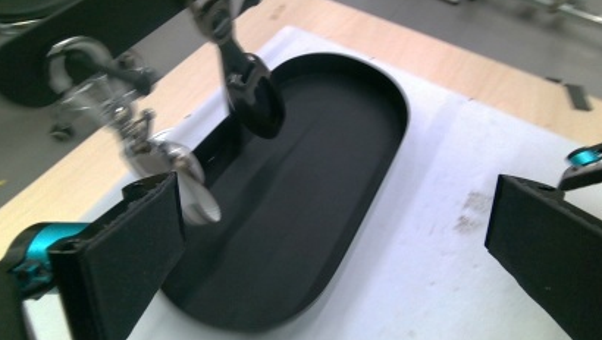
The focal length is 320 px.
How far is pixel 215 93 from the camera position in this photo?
0.361m

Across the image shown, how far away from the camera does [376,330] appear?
0.237 m

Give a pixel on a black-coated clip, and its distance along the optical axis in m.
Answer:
[253, 98], 0.252 m

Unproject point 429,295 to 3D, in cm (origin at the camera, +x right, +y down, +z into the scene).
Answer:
(10.2, 10.0, 25.2)

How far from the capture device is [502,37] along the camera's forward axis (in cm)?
149.9

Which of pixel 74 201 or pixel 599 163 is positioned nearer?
pixel 599 163

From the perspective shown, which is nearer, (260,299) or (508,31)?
(260,299)

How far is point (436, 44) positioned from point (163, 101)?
0.377 m

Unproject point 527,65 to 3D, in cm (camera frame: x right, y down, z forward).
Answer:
(101.3, -46.9, 140.3)

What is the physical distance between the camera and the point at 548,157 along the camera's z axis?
0.331 m

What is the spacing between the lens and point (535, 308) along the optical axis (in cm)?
25.0

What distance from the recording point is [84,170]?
318mm

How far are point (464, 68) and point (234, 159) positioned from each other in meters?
0.335

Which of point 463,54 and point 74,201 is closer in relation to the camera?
point 74,201

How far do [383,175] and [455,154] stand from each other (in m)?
0.088

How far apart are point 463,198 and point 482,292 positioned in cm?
8.5

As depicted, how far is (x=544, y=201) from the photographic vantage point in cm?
7.5

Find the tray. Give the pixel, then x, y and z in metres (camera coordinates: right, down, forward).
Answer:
(322, 213), at (0.019, 0.039, 0.285)

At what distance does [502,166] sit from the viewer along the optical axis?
322 millimetres
